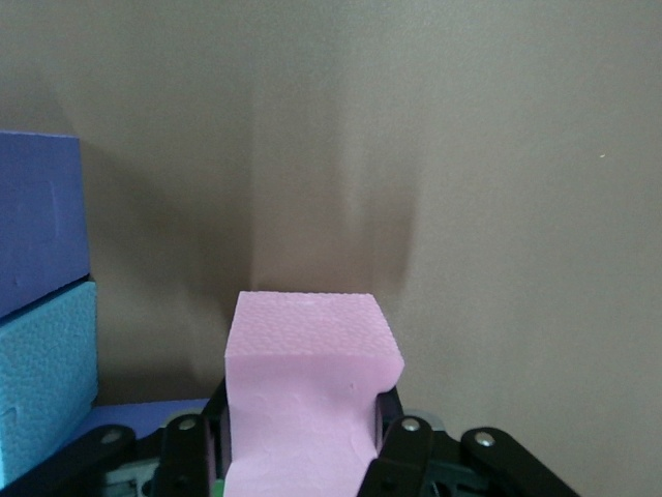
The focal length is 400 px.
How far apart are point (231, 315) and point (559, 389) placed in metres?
0.166

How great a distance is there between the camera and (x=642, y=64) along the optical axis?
0.538 feet

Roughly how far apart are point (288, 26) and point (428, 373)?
16.6 centimetres

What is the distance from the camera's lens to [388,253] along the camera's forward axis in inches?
7.09

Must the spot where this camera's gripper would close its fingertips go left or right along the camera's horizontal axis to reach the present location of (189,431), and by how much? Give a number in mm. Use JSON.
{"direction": "left", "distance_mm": 30}

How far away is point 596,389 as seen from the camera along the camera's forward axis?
0.658 feet

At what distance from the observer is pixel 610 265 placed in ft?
0.606

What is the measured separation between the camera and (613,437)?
8.18 inches

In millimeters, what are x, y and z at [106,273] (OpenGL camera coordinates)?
(-103, -9, -179)

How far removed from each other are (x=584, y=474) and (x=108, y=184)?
0.910 ft

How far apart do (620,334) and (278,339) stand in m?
0.169

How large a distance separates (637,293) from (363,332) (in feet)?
0.462

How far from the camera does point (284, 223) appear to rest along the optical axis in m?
0.175

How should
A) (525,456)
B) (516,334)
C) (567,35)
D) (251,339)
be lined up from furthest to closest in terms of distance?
(516,334) > (567,35) > (251,339) > (525,456)

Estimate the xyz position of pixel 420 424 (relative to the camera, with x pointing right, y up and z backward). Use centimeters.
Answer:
(2.5, -5.0, -11.6)

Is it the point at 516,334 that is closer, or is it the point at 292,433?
the point at 292,433

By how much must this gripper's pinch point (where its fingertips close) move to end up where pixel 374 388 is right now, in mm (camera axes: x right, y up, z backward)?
(24, 17, 30)

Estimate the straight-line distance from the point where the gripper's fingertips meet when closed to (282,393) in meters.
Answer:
0.038

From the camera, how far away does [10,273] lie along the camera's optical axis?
13.4 cm

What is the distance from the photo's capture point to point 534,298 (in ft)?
0.616

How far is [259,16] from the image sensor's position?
15.6cm

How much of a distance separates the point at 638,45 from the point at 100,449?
0.236m

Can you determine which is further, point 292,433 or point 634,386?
point 634,386

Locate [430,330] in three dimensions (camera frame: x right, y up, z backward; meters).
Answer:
(0.046, -0.037, -0.190)

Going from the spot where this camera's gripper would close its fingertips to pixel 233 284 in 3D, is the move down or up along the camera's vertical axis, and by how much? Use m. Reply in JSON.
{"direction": "up", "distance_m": 0.048}

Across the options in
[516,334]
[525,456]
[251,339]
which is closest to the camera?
[525,456]

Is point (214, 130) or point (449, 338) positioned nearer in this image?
point (214, 130)
